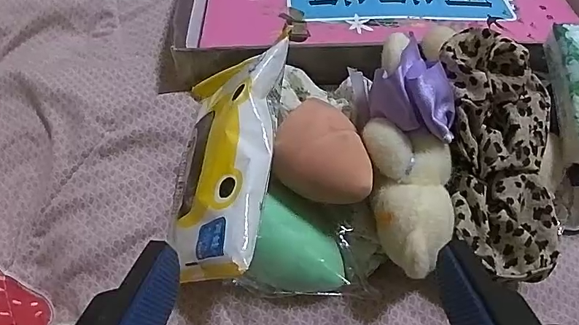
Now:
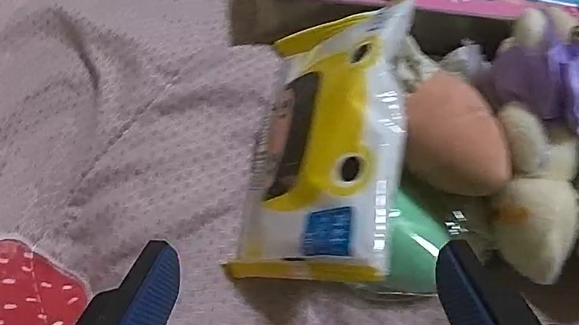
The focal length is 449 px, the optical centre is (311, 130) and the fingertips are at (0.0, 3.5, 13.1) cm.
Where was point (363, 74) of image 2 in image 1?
[237, 109]
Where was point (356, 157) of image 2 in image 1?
[231, 177]
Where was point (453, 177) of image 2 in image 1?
[320, 189]
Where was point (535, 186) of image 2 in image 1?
[401, 191]
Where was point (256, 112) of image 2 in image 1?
[177, 149]
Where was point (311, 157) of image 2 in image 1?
[202, 181]
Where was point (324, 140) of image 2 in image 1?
[211, 166]
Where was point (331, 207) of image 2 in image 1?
[212, 219]
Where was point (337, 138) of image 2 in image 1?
[219, 163]
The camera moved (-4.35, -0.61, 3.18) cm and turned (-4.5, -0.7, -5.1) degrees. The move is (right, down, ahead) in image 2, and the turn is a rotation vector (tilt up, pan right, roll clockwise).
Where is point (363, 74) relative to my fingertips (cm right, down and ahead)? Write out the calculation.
Same point in image 1: (237, 109)
Lens distortion: small
Corrected for the turn = (237, 109) rotated by (4.5, 0.7, 5.1) degrees = (246, 67)
Parallax in x = 246 − 363 = -117 px
Pixels from centre = 246 − 311 = -65 px
Depth = (focal length × move right − pixels from centre × move ahead) ÷ parallax = (449 × (-4.35) − (-65) × 3.18) ÷ (-117) = (-1953.15 − (-206.7)) ÷ (-117) = -1746.45 ÷ (-117) = 14.9 cm
Right of the camera = (x − centre x) × depth ÷ focal length = (363 − 311) × 14.9 ÷ 449 = 1.7 cm
Down from the camera = (y − centre y) × depth ÷ focal length = (74 − 130) × 14.9 ÷ 449 = -1.9 cm
From the fingertips = (right, down, depth) − fingertips = (1.7, -1.9, 14.9) − (0.0, 3.5, 13.1) = (1.7, -5.4, 1.8) cm
Between the fingers? no
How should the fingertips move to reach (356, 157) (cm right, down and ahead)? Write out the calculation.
Same point in image 1: (231, 177)
Lens distortion: small
Corrected for the turn = (231, 177) rotated by (4.5, 0.7, 5.1) degrees = (235, 135)
Parallax in x = 235 − 356 = -121 px
Pixels from centre = 235 − 311 = -76 px
Depth = (focal length × move right − pixels from centre × move ahead) ÷ parallax = (449 × (-4.35) − (-76) × 3.18) ÷ (-121) = (-1953.15 − (-241.68)) ÷ (-121) = -1711.47 ÷ (-121) = 14.1 cm
Right of the camera = (x − centre x) × depth ÷ focal length = (356 − 311) × 14.1 ÷ 449 = 1.4 cm
Down from the camera = (y − centre y) × depth ÷ focal length = (157 − 130) × 14.1 ÷ 449 = 0.8 cm
From the fingertips = (right, down, depth) − fingertips = (1.4, 0.8, 14.1) − (0.0, 3.5, 13.1) = (1.4, -2.7, 1.0) cm
Between the fingers? no
